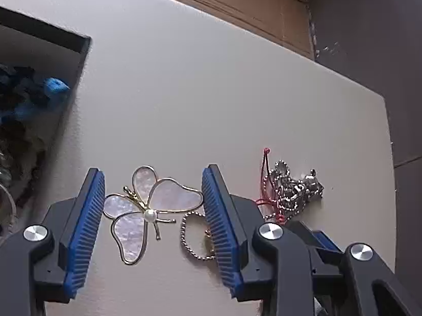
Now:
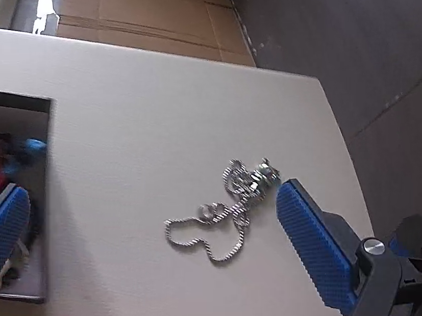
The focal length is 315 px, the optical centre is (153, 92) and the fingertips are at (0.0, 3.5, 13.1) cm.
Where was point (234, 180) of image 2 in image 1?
[275, 186]
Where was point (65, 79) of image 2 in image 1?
[114, 24]
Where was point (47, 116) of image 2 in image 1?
[79, 57]
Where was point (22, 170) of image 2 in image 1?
[36, 114]
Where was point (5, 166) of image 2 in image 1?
[18, 106]
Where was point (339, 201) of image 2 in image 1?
[361, 229]
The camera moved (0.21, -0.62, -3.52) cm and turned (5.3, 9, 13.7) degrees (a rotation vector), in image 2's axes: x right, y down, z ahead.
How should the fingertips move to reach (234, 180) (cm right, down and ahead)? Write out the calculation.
Same point in image 1: (275, 186)
Lens distortion: too large to triangulate
Estimated depth ≈ 25.4 cm
Right of the camera ≈ 6.9 cm
Down from the camera ≈ 7.5 cm
Offset = (right, down, depth) − fingertips = (6.9, 7.5, 25.4) − (0.0, 3.5, 13.1) = (6.9, 4.0, 12.3) cm
Would the fingertips close on that exact spot? no
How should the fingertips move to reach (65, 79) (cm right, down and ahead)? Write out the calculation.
Same point in image 1: (114, 24)
Lens distortion: too large to triangulate
Estimated depth ≈ 26.2 cm
Right of the camera ≈ -7.5 cm
Down from the camera ≈ -1.1 cm
Offset = (right, down, depth) − fingertips = (-7.5, -1.1, 26.2) − (0.0, 3.5, 13.1) = (-7.5, -4.6, 13.1) cm
Would the fingertips close on that exact spot? no
